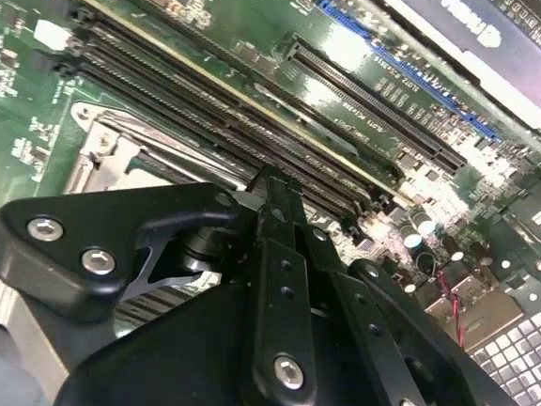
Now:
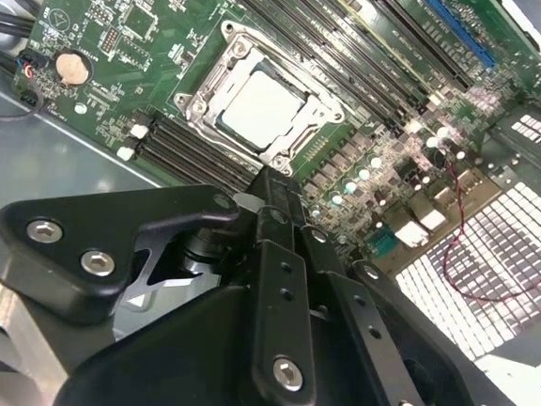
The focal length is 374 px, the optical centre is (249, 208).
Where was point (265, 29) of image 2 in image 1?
[135, 110]
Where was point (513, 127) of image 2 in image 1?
[535, 219]
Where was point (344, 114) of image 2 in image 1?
hidden
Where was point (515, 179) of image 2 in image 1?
out of view
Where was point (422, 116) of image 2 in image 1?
[389, 215]
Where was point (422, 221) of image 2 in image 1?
hidden
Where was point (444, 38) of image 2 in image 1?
[413, 98]
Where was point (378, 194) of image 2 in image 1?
hidden
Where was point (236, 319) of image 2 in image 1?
on the gripper
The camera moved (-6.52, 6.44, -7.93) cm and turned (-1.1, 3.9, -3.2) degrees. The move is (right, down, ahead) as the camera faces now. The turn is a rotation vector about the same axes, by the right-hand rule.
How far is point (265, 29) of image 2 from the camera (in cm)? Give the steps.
In image 1: (135, 110)
Lens distortion: small
Without the rotation = (135, 110) rotated by (1.1, -3.9, 3.2) degrees = (112, 93)
Disparity in x = 112 - 265 = -153 px
Pixels from centre = 112 - 249 = -137 px
Depth = (focal length × move right - pixels from centre × move ahead) / disparity = (374 × (-6.52) - (-137) × (-7.93)) / (-153) = (-2438.48 - 1086.41) / (-153) = -3524.89 / (-153) = 23.0 cm
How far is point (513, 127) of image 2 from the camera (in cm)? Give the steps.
In image 1: (535, 219)
Lens distortion: small
Without the rotation = (535, 219) rotated by (1.1, -3.9, 3.2) degrees = (496, 226)
Disparity in y = 226 - 127 = 99 px
Pixels from centre = 226 - 208 = 18 px
Depth = (focal length × move down - pixels from centre × move ahead) / disparity = (374 × 6.44 - 18 × (-7.93)) / 99 = (2408.56 - (-142.74)) / 99 = 2551.3 / 99 = 25.8 cm
